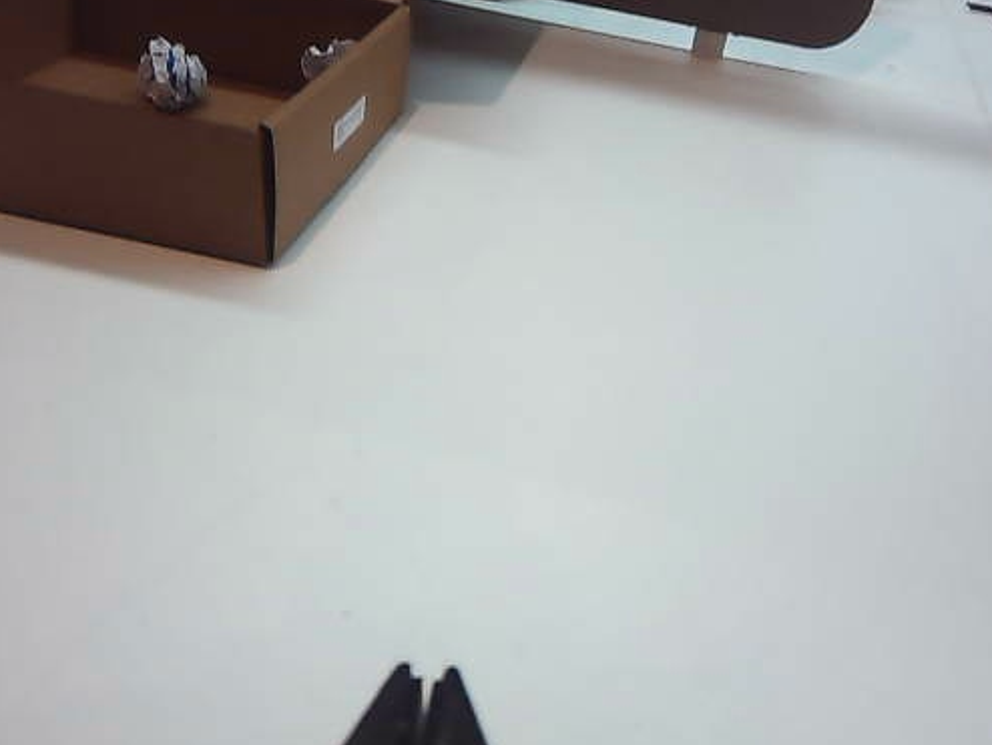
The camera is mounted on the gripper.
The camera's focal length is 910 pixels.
fingertip approach offset of the paper box at pixel (87, 171) (cm): 28.6
gripper lateral delta to the paper box at pixel (87, 171) (cm; positive means right): -17.0
